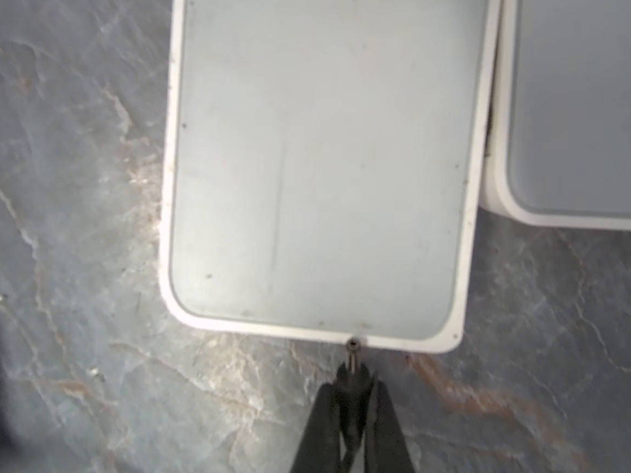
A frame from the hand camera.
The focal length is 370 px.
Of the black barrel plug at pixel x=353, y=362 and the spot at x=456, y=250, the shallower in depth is the spot at x=456, y=250.
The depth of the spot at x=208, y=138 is 8.4 centimeters.
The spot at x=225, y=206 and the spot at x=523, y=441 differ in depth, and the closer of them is the spot at x=225, y=206.
